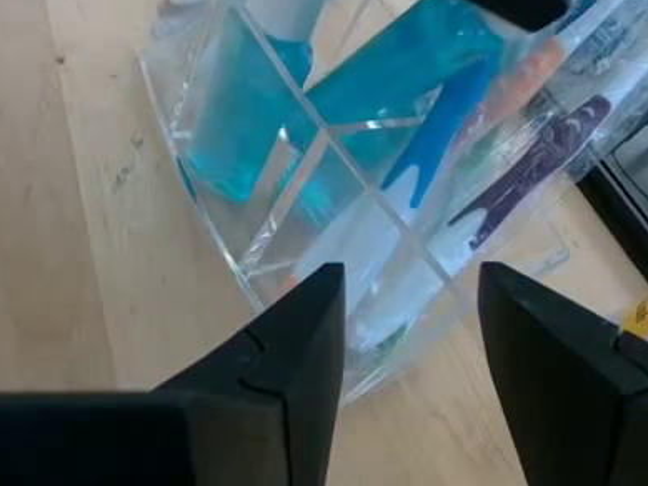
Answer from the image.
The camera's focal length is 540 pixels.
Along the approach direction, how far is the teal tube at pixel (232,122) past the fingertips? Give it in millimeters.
79 mm

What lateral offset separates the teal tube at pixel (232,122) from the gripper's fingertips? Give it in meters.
Left 0.053 m

